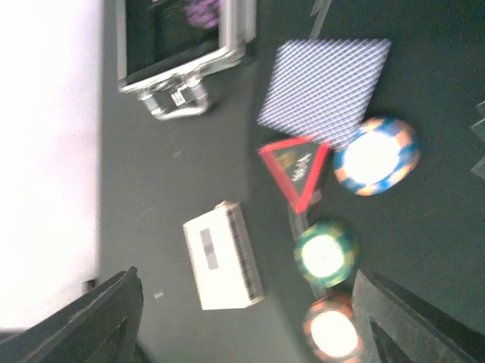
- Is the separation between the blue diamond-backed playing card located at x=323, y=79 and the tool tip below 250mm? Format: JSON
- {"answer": true}
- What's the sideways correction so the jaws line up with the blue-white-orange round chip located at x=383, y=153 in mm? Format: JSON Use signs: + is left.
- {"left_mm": -75}
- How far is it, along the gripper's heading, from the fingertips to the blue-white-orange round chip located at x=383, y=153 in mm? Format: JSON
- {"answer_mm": 85}
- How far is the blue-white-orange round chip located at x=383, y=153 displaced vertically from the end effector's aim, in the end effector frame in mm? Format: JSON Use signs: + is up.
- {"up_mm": 15}
